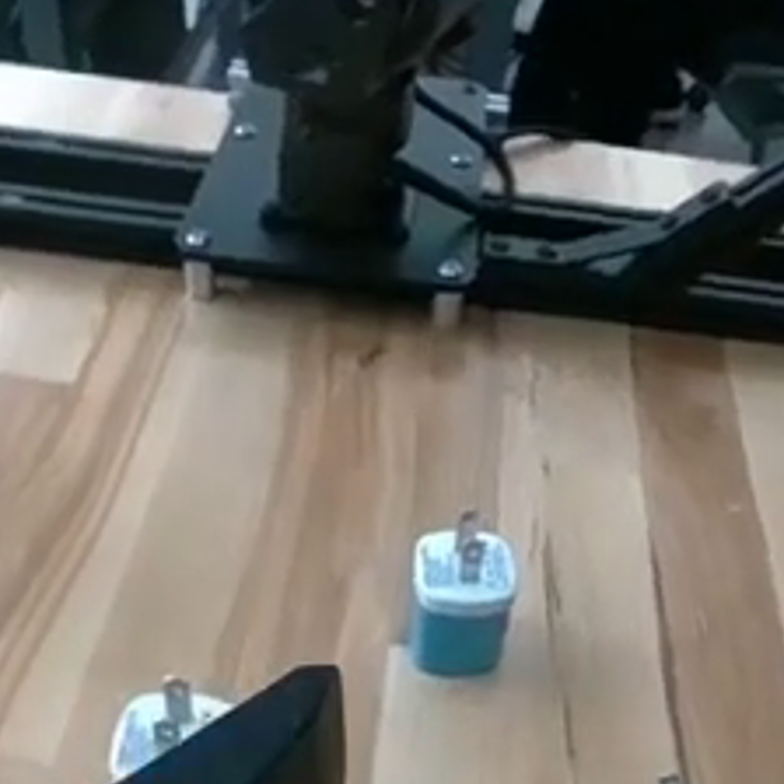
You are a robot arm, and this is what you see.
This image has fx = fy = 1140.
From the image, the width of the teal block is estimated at 3.0 cm.
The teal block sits 33.5 cm from the camera.
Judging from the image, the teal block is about 5.1 cm long.
